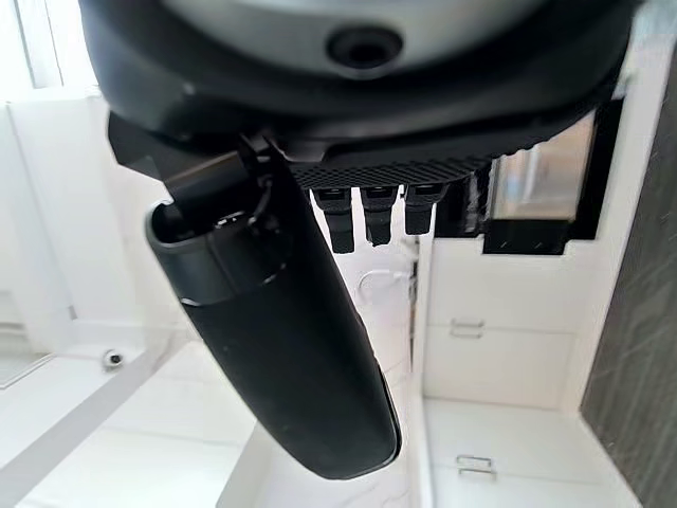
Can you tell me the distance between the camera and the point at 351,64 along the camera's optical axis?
47mm

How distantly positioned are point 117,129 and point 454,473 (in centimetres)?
146.7

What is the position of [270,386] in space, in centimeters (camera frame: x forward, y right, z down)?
(7.0, -1.5, 2.7)

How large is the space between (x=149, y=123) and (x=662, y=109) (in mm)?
1571

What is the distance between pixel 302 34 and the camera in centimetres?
4.3

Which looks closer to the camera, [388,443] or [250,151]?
[250,151]

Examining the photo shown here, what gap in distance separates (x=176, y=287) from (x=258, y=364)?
2.3 centimetres

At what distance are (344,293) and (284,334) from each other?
0.017 metres

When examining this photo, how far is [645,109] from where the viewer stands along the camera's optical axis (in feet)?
3.446

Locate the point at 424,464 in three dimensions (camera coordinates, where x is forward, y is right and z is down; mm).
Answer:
(1210, 328, 754)

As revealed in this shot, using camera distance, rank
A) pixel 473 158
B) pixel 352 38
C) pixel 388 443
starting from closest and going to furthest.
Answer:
1. pixel 352 38
2. pixel 473 158
3. pixel 388 443

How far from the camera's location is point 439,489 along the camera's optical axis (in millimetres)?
1139

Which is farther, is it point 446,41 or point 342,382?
point 342,382

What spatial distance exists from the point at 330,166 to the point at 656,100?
1.525m

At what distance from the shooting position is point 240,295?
6.1cm

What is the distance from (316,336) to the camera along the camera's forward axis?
6.6cm

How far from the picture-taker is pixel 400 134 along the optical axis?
0.056m

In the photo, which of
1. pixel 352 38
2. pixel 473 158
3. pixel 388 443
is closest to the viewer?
pixel 352 38

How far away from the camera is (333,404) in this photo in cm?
7.4

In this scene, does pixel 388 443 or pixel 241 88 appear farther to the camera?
pixel 388 443

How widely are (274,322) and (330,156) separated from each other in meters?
0.035

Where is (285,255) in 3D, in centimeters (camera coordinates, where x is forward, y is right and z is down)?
(6.2, -1.0, -0.2)

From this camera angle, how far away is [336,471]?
0.275 feet
